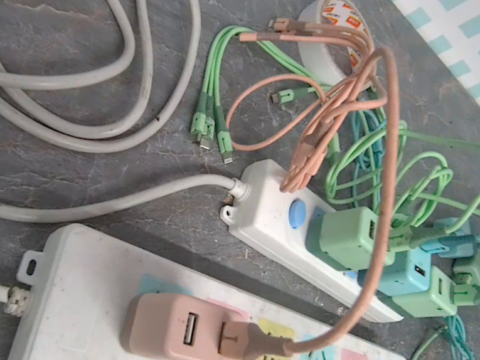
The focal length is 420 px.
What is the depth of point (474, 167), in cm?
57.8
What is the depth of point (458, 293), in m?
0.315
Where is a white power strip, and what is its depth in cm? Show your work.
Location: (269, 219)
Opposite edges: (281, 263), (322, 201)
Apparent span = √((322 − 281)² + (263 − 201)²) = 74 px
True span ≈ 5.4 cm
Depth = focal length × true span ÷ apparent span = 420 × 5.4 ÷ 74 = 30.6 cm
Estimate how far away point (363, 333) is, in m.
0.368
